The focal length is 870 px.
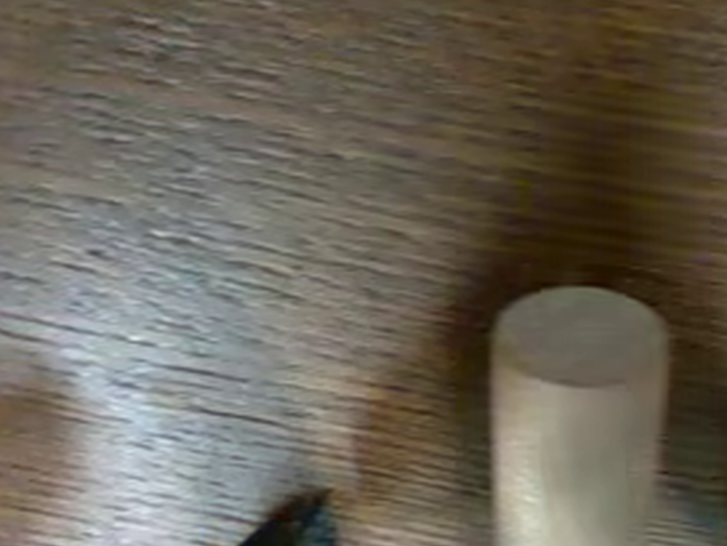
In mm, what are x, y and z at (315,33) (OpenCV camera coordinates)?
(-4, -23, 83)

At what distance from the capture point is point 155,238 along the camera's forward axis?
9.8cm

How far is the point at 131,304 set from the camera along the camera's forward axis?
10.3 centimetres

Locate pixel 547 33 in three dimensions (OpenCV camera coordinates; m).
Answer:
(0.016, -0.022, 0.075)

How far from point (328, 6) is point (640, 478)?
0.05m

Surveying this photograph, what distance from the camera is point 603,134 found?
78 mm

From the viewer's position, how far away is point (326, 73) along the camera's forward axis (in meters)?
0.08

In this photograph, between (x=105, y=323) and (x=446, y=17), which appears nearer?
(x=446, y=17)

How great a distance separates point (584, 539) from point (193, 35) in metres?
0.06

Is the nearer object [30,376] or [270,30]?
[270,30]

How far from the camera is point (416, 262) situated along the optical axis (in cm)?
9.0

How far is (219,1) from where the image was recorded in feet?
0.28

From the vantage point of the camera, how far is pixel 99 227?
0.10 meters

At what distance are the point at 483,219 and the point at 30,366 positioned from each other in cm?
5.8

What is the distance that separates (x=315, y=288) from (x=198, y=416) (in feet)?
0.08

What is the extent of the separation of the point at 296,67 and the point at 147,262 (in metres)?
0.03

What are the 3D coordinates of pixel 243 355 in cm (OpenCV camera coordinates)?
(-1.3, 0.9, 10.2)

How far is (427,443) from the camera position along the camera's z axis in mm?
99

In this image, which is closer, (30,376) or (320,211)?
(320,211)

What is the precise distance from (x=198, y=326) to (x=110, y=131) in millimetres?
23

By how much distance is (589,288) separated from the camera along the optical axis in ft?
0.28
